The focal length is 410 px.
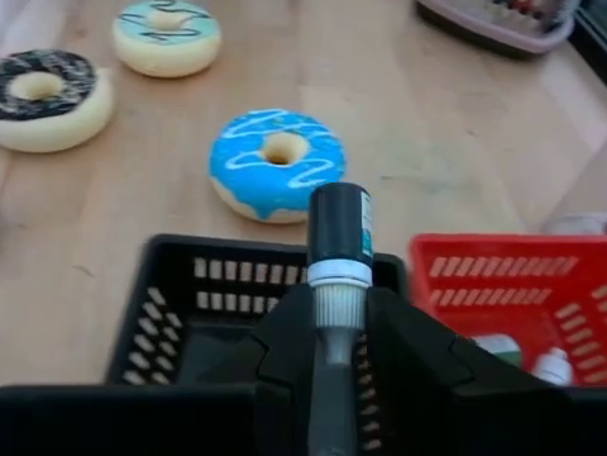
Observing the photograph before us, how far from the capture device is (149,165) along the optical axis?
0.265 metres

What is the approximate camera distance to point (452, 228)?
0.877ft

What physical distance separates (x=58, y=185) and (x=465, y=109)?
31.3cm

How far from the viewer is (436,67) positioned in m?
0.379

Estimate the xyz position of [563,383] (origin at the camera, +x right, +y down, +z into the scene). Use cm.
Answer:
(12.5, 7.5, 19.6)

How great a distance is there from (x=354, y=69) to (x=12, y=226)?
0.933 ft

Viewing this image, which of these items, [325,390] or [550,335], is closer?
[325,390]

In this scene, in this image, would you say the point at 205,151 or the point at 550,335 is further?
the point at 205,151

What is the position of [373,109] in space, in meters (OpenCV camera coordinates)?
(0.056, -0.095, 0.329)

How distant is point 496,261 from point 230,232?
0.476ft

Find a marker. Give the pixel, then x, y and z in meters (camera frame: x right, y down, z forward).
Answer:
[337,241], at (0.009, 0.004, 0.113)

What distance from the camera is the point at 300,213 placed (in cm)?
23.8

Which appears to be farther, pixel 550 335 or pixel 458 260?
pixel 550 335

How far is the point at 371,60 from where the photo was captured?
37.2cm

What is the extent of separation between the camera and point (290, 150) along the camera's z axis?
0.832 ft

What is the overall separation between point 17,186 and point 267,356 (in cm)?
24.8

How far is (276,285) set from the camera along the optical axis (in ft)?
0.633

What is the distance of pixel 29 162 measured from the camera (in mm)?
254
